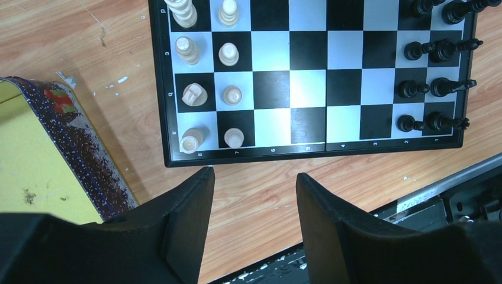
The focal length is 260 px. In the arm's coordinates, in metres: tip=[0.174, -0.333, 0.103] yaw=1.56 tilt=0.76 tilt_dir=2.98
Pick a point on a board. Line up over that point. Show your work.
Board: pixel (318, 73)
Spot straight below the gripper: (243, 155)
Error right in the image ≈ 0.063 m
Error up in the image ≈ 0.071 m
Image right, in the arm's axes = (cos(yaw), sin(yaw)) = (cos(1.56), sin(1.56)) = (0.011, 1.000)
Image up, in the arm's axes = (-sin(yaw), cos(yaw)) = (-1.000, 0.011)
Move = error right × image right + error up × image up = 0.063 × (0.011, 1.000) + 0.071 × (-1.000, 0.011) = (-0.070, 0.064) m
New position = tip + move = (0.174, -0.333) + (-0.070, 0.064) = (0.104, -0.269) m
Distance to move = √((-0.070)² + 0.064²) = 0.095 m
Lined up to begin with (within 0.02 m)? 0.095 ≥ 0.02, so no
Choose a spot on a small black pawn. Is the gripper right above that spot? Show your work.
Small black pawn: pixel (415, 48)
Spot straight below the gripper: (243, 155)
Error right in the image ≈ 0.147 m
Error up in the image ≈ 0.094 m
Image right, in the arm's axes = (cos(yaw), sin(yaw)) = (cos(1.56), sin(1.56)) = (0.011, 1.000)
Image up, in the arm's axes = (-sin(yaw), cos(yaw)) = (-1.000, 0.011)
Move = error right × image right + error up × image up = 0.147 × (0.011, 1.000) + 0.094 × (-1.000, 0.011) = (-0.092, 0.148) m
New position = tip + move = (0.174, -0.333) + (-0.092, 0.148) = (0.082, -0.185) m
Distance to move = √((-0.092)² + 0.148²) = 0.174 m
Lined up (within 0.02 m)? 0.174 ≥ 0.02, so no
